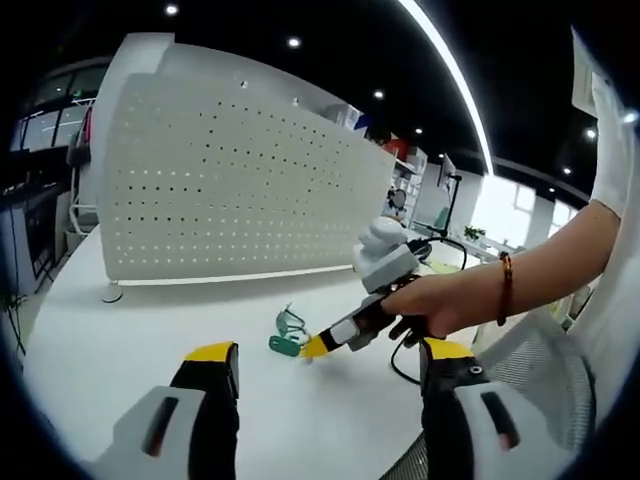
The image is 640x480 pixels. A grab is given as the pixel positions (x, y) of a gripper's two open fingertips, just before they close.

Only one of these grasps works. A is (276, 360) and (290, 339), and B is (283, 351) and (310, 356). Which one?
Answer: A

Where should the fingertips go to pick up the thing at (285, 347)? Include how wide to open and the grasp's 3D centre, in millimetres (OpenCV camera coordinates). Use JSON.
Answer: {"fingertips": [[261, 339], [308, 357]], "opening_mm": 72, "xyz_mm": [-58, 145, 267]}

